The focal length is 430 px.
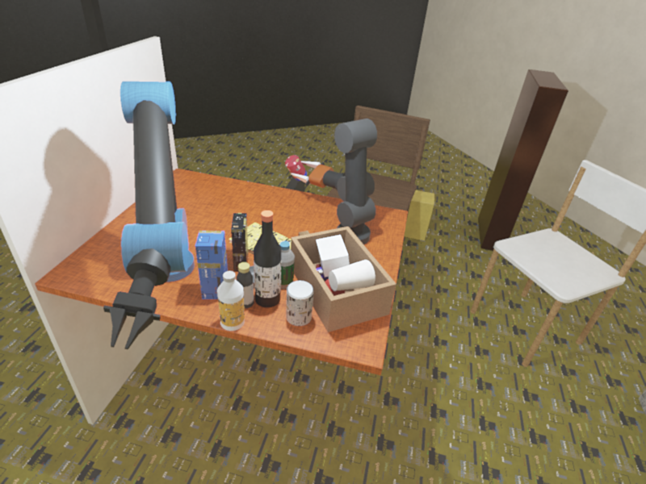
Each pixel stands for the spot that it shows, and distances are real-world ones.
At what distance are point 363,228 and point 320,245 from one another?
0.268m

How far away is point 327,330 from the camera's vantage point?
3.874 feet

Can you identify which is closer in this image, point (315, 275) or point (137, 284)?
point (137, 284)

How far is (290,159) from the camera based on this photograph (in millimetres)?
1711

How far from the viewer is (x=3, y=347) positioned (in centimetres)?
193.9

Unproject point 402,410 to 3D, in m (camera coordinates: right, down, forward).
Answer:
(0.339, 0.722, 1.820)

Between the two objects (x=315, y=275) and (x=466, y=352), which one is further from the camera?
(x=466, y=352)

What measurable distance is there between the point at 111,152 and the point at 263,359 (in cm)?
109.8

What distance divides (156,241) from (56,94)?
675 millimetres

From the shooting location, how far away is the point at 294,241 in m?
1.313

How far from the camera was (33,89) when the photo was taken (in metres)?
1.125

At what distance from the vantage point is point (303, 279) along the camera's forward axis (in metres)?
1.296

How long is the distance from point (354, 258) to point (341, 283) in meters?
0.206

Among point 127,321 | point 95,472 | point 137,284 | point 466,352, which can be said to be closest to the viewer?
point 137,284

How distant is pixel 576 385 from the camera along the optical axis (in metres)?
1.994

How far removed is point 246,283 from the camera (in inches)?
46.43

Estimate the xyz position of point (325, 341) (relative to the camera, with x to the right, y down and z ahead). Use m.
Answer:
(0.008, 0.270, 1.155)
